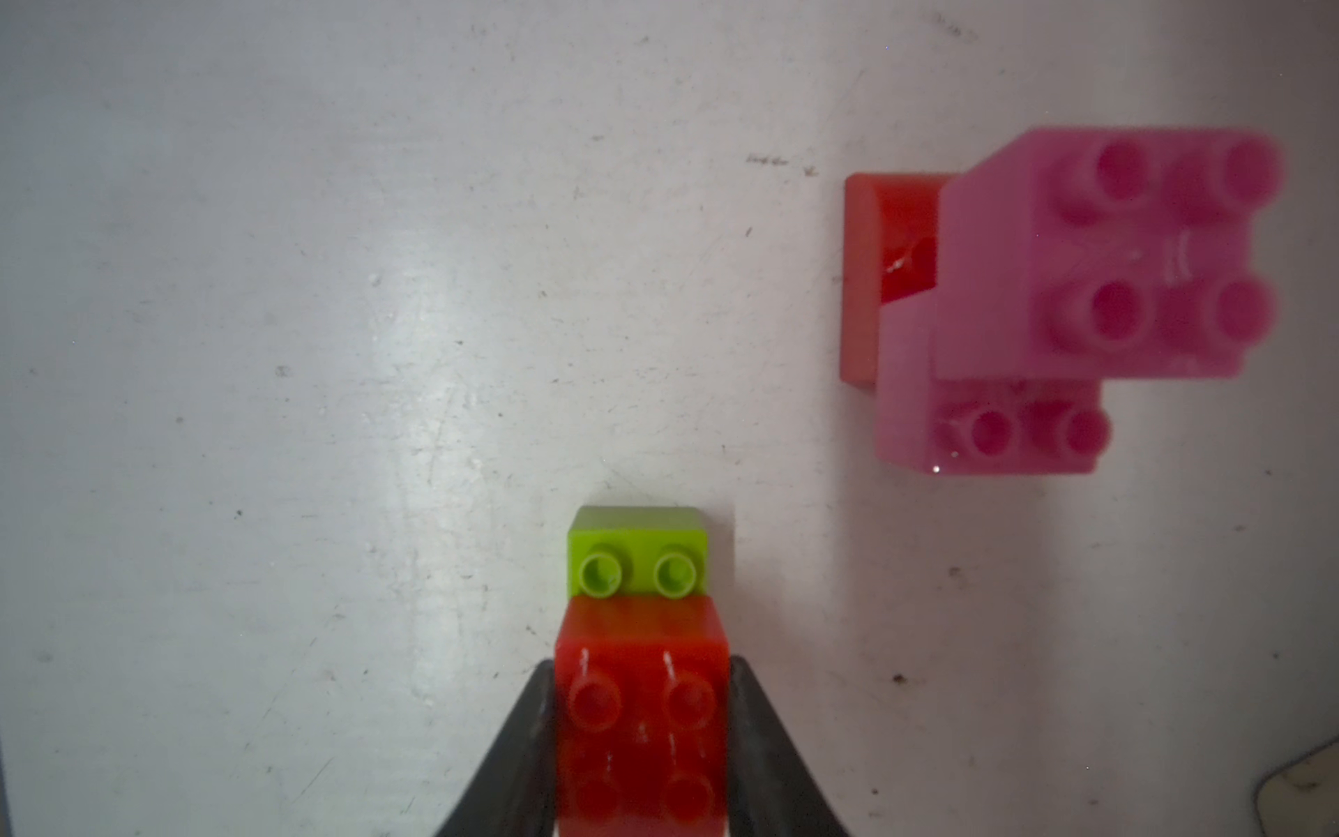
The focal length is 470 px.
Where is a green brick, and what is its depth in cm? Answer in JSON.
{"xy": [638, 554], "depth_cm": 10.2}
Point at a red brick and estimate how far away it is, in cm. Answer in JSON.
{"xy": [641, 641], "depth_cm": 8.6}
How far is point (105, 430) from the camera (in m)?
0.120
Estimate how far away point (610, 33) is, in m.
0.114
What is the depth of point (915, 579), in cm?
12.5
